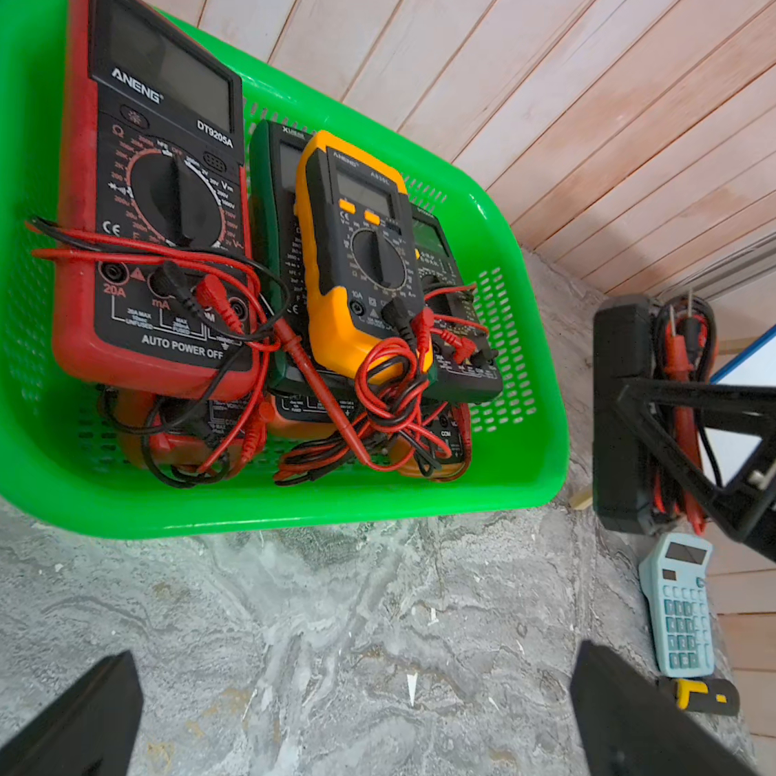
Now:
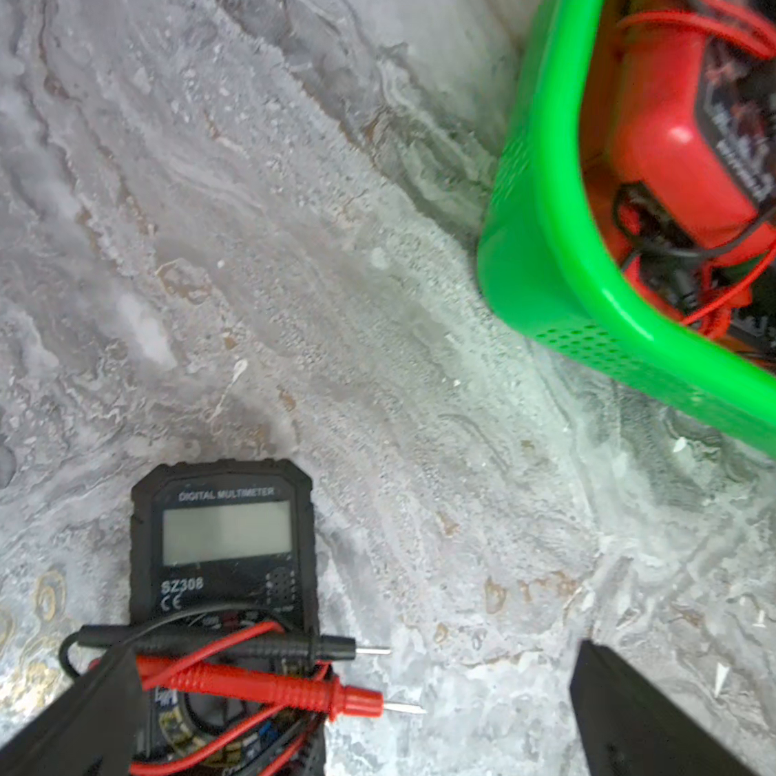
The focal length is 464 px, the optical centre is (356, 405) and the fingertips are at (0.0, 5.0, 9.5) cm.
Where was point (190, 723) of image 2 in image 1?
out of view
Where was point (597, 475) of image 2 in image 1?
[246, 577]
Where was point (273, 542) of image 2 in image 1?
out of view
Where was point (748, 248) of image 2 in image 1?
[236, 389]
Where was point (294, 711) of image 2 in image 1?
out of view
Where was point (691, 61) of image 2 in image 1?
[83, 286]
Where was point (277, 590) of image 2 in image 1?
out of view
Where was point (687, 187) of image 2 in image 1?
[141, 373]
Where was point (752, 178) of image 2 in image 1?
[203, 345]
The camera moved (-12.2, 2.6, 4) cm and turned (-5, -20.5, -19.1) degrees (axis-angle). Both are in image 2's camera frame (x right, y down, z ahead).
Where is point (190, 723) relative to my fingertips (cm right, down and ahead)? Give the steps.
Match in image 1: out of view, so can't triangulate
Depth by eye ≈ 14.5 cm
Right of the camera ≈ -5.2 cm
Down from the camera ≈ 9.3 cm
Offset = (right, down, depth) - fingertips = (-5.2, 9.3, 14.5) - (0.0, 5.0, 9.5) = (-5.2, 4.3, 5.0) cm
Between the fingers? no
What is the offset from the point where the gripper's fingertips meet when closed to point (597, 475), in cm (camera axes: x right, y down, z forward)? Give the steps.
Match in image 1: (246, 577)
Lens distortion: small
Without the rotation = (246, 577) rotated by (5, 20.5, 19.1) degrees = (371, 512)
Parallax in x = 371 - 597 = -226 px
Pixels from centre = 371 - 356 = 15 px
Depth = (focal length * move right - pixels from centre * move ahead) / parallax = (464 * (-12.2) - 15 * 4) / (-226) = (-5660.8 - 60) / (-226) = -5720.8 / (-226) = 25.3 cm
Right of the camera ≈ 13.2 cm
Down from the camera ≈ 3.6 cm
Offset = (right, down, depth) - fingertips = (13.2, 3.6, 25.3) - (0.0, 5.0, 9.5) = (13.2, -1.4, 15.8) cm
Between the fingers? no
